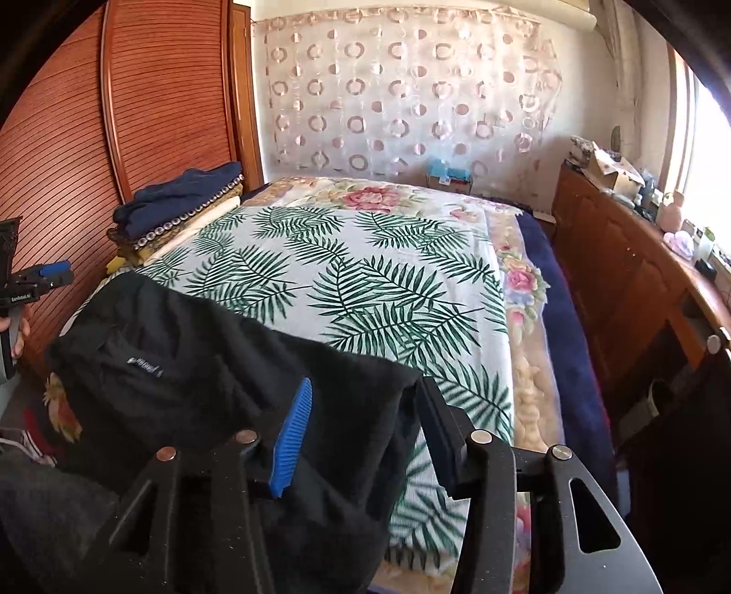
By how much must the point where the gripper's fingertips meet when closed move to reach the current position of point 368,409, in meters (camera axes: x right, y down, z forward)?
(0.001, 0.028, 0.051)

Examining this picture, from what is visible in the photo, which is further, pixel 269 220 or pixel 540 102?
pixel 540 102

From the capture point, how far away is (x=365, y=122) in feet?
5.624

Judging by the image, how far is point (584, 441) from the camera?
36.7 cm

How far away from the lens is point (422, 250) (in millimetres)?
368

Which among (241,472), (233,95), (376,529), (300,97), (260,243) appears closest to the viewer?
(241,472)

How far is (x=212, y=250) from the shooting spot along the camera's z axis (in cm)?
38.7

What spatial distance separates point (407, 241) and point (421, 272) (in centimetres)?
7.6

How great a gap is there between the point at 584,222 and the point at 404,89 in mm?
1442

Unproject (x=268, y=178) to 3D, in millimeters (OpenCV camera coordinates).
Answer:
(-841, -1160, 2186)

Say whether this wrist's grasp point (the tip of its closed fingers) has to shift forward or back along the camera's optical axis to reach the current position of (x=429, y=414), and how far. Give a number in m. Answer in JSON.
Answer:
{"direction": "back", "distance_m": 0.034}

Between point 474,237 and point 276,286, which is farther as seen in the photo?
point 474,237

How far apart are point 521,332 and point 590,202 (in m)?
1.255

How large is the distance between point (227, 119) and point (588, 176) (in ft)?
6.649

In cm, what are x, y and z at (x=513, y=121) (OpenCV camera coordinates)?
(98.2, -126.0, 137.7)

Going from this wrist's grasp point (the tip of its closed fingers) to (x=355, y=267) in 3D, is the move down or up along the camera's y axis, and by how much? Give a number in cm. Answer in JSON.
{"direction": "up", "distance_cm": 9.0}

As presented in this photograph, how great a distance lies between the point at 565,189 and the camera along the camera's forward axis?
1453 mm

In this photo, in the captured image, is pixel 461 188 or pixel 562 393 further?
pixel 461 188

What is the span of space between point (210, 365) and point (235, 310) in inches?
3.72

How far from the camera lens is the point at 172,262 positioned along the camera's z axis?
373 millimetres

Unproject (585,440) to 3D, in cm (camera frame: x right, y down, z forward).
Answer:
(41.1, 24.1, 36.8)

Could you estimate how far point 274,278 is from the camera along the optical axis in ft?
1.068

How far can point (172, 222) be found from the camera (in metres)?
0.383

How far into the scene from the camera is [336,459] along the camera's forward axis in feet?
0.518

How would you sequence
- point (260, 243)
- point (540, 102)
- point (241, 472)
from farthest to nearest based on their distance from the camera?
1. point (540, 102)
2. point (260, 243)
3. point (241, 472)

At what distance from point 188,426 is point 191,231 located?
1.314ft

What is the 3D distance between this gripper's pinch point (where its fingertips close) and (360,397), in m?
0.062
